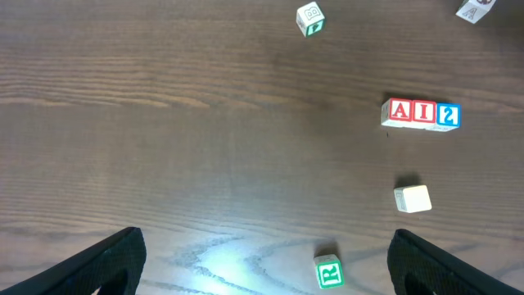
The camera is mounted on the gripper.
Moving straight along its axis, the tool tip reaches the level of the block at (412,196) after 19.8 cm.
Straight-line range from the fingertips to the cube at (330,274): 26.4 cm.
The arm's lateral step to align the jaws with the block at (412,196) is 18.4 cm right.
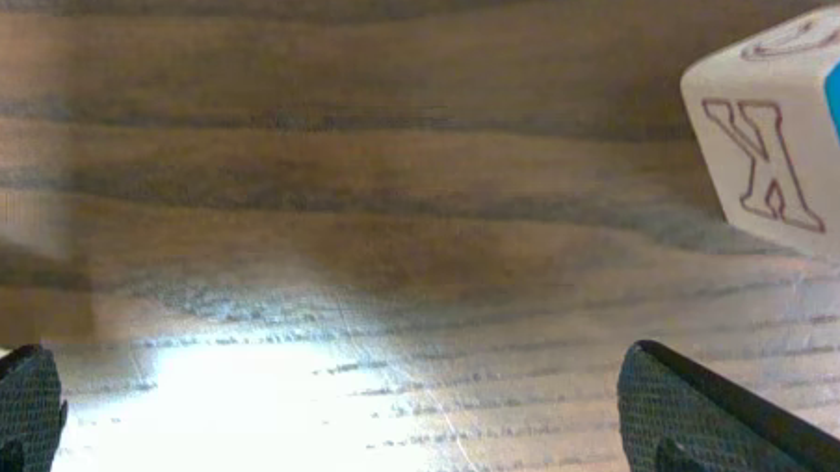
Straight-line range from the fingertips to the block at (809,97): 7.7 cm.
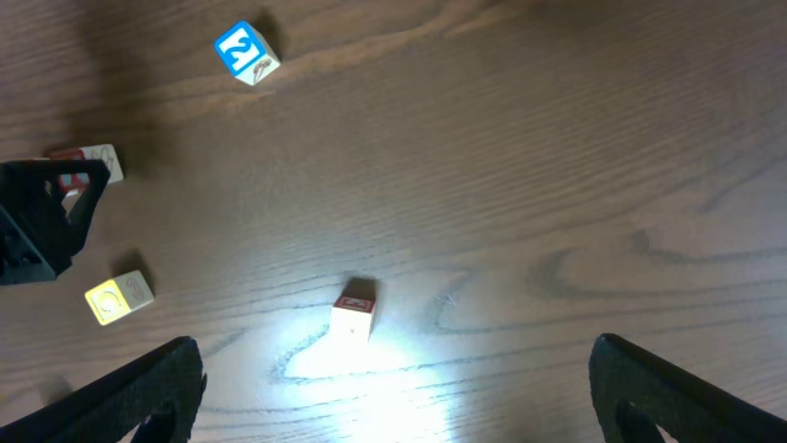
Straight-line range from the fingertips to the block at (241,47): 26.5 cm.
